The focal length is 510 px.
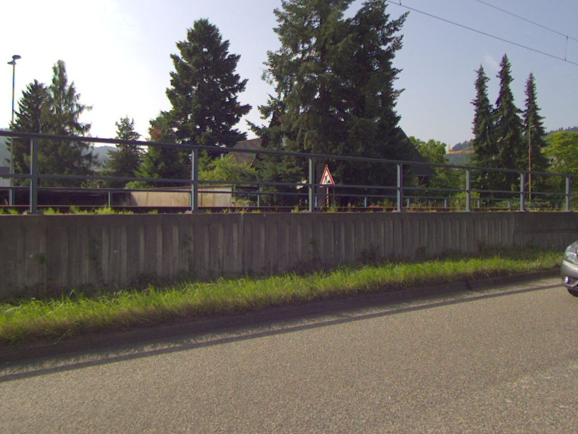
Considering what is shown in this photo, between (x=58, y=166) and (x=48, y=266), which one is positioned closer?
(x=48, y=266)

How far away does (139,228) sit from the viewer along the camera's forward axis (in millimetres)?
6851

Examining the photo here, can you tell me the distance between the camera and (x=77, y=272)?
6.30 metres

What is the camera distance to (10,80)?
67.9ft

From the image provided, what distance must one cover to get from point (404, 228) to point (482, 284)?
1.82m

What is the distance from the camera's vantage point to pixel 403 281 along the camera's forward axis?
26.6ft

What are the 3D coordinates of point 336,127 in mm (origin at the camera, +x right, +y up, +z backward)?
(2825, 5288, -31722)

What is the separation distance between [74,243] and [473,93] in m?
52.7

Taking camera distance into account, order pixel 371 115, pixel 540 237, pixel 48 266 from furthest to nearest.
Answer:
pixel 371 115 → pixel 540 237 → pixel 48 266

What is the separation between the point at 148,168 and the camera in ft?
149

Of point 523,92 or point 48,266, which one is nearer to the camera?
point 48,266

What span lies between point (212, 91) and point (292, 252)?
191ft

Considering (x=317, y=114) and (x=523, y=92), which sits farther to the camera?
(x=523, y=92)

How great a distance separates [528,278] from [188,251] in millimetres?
6714

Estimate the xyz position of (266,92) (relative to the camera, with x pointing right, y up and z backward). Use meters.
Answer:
(-1.63, 8.44, -35.76)

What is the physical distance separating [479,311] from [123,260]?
4846 millimetres

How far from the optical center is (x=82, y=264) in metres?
6.37

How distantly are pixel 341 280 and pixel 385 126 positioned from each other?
29844 mm

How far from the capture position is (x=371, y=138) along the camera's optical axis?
105 ft

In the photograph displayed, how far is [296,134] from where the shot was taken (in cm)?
3377

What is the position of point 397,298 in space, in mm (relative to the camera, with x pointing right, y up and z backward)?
(1562, -1146, -7826)

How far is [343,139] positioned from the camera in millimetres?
32144

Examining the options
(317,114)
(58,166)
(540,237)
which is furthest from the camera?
(58,166)
